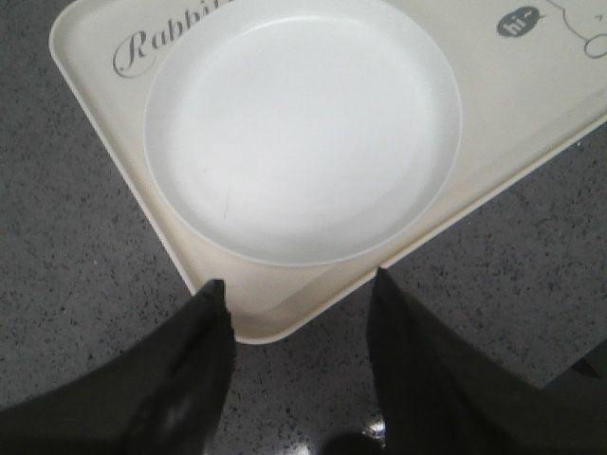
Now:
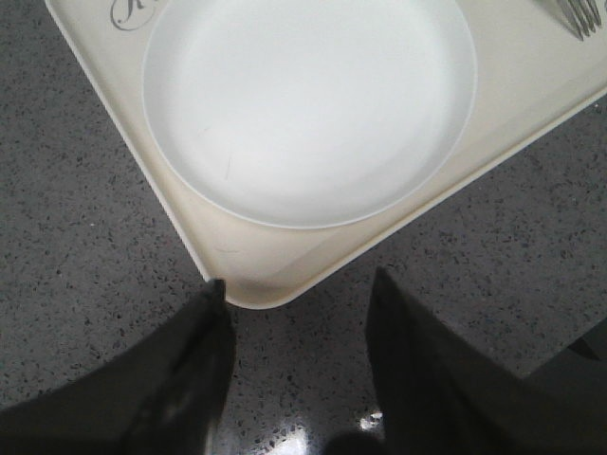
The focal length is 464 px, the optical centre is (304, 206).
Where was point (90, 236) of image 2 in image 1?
[93, 273]
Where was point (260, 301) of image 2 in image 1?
[258, 337]
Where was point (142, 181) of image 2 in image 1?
[143, 220]
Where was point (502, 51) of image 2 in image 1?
[486, 92]
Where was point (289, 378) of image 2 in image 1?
[288, 411]
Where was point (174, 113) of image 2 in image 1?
[175, 154]
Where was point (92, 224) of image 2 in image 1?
[95, 261]
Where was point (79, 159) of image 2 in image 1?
[82, 200]
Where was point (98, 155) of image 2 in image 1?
[101, 195]
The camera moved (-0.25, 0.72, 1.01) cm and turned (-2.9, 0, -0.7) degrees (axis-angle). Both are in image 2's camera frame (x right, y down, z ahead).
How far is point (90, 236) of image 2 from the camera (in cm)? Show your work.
In image 1: (93, 273)
Lens distortion: small
With the camera's turn undone = (93, 273) rotated by (2.9, 0, 0.7) degrees = (94, 247)
Shift in y = 247 − 236 = 11 px
Pixels from centre = 247 − 206 = 41 px
Depth = (focal length × move down − pixels from centre × move ahead) ÷ shift = (464 × 0.72 − 41 × 1.01) ÷ 11 = (334.08 − 41.41) ÷ 11 = 292.67 ÷ 11 = 26.6 cm
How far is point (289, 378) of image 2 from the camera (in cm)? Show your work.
In image 1: (288, 411)
Lens distortion: small
With the camera's turn undone = (288, 411) rotated by (2.9, 0, 0.7) degrees = (286, 383)
Shift in y = 383 − 378 = 5 px, too small to triangulate
Depth by eye ≈ 23.4 cm
